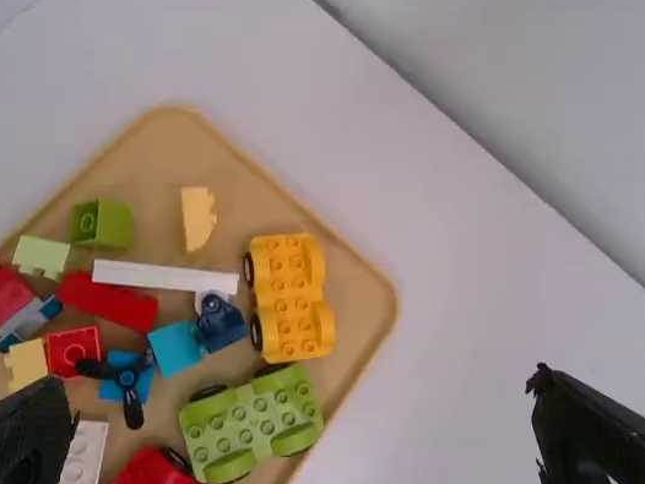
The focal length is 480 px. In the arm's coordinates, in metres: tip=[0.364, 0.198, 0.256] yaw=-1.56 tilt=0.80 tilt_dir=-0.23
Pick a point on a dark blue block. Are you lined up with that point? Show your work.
Dark blue block: pixel (221, 321)
Spot straight below the gripper: (215, 388)
Offset right in the image: about 0.000 m
Offset up in the image: about 0.045 m
Image right, in the arm's axes = (cos(yaw), sin(yaw)) = (cos(-1.56), sin(-1.56)) = (0.011, -1.000)
Image up, in the arm's axes = (-sin(yaw), cos(yaw)) = (1.000, 0.011)
Move = offset right * image right + offset up * image up = 0.000 * (0.011, -1.000) + 0.045 * (1.000, 0.011) = (0.045, 0.000) m
Goal = tip + move = (0.364, 0.198) + (0.045, 0.000) = (0.409, 0.198) m
Distance to move = sqrt(0.045^2 + 0.000^2) = 0.045 m
Lined up (within 0.02 m)? 0.045 >= 0.02, so no
